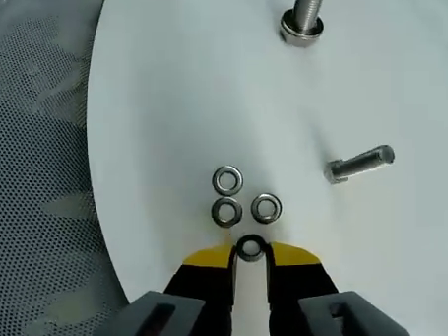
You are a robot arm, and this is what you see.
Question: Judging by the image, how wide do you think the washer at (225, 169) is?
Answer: 1.9 centimetres.

